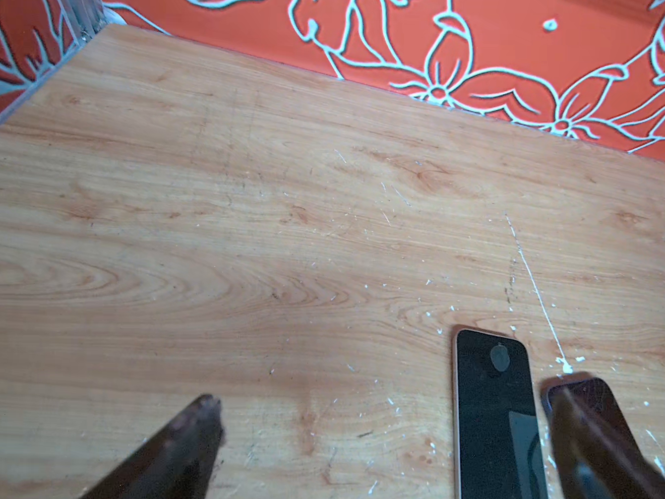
What's the distance to point column 571, row 165 from the camera position? I need it in centimetres. Tell me briefly.
Answer: 46.4 cm from the camera.
For this image, determine the depth of point column 311, row 108. I need it in centimetres. Answer in a sentence.
Answer: It's 44.2 cm away.
Point column 468, row 430 and point column 36, row 119: which is further from the camera? Answer in a sentence.
Answer: That would be point column 36, row 119.
the depth at point column 90, row 417? I need it in centimetres. Tell me briefly.
Answer: Roughly 25.1 cm from the viewpoint.
How much extra distance from the camera does point column 617, row 165 have compared with point column 468, row 454? I need it in centimetres. Tell me briefly.
Answer: About 22.8 cm.
